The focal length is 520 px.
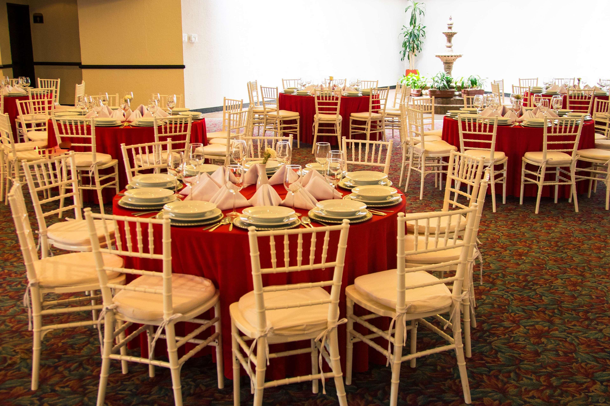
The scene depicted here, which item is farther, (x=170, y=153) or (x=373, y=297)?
(x=170, y=153)

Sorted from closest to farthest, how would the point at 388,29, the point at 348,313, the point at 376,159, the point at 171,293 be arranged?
the point at 171,293
the point at 348,313
the point at 376,159
the point at 388,29

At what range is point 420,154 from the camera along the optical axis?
593cm

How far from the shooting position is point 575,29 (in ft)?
49.5

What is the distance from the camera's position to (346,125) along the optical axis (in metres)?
8.81

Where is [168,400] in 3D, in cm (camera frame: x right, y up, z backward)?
(-63, -92, -242)

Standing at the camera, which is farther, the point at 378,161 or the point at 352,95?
the point at 352,95

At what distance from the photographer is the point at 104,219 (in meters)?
2.08

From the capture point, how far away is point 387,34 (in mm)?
18297

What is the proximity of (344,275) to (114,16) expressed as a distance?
33.5 feet

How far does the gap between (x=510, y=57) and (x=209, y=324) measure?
1671 centimetres

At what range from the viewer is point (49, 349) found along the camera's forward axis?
2842mm

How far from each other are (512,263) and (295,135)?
5.65 meters

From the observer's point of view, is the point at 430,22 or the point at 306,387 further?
the point at 430,22

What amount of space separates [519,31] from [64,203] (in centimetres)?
1516

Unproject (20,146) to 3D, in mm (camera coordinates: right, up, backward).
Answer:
(-3215, 638, -5875)

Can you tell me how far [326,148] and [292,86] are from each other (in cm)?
1038

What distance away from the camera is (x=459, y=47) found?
17766 millimetres

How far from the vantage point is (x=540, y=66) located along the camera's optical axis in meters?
16.0

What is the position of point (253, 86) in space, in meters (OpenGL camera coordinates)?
(-0.89, 2.03, -9.03)

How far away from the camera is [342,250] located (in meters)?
2.00

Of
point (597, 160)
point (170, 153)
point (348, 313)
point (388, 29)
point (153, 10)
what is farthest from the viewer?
point (388, 29)

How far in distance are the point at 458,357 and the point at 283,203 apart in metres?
1.14
